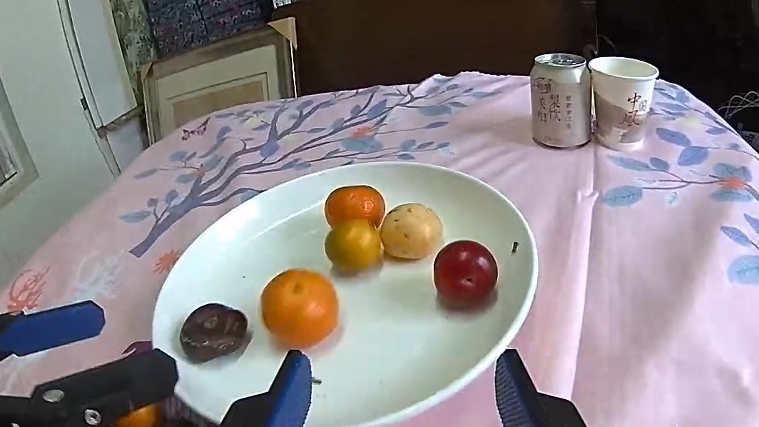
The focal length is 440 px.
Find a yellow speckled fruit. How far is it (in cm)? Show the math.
Position in the image: (411, 230)
Opposite edges: (379, 232), (443, 232)
Span in pixels = 443 - 379 = 64 px
True span ≈ 4.4 cm
Distance = focal length × true span / span in pixels = 440 × 4.4 / 64 = 30.3 cm
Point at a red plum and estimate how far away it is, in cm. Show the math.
Position in the image: (465, 273)
Opposite edges: (433, 276), (498, 276)
Span in pixels = 498 - 433 = 65 px
True span ≈ 3.8 cm
Distance = focal length × true span / span in pixels = 440 × 3.8 / 65 = 25.7 cm
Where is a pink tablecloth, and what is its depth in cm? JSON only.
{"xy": [688, 298], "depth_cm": 22.8}
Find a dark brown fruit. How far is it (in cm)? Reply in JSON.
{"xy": [214, 332], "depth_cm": 24.9}
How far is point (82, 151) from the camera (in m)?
1.183
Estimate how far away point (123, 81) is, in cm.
129.8
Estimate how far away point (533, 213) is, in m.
0.345
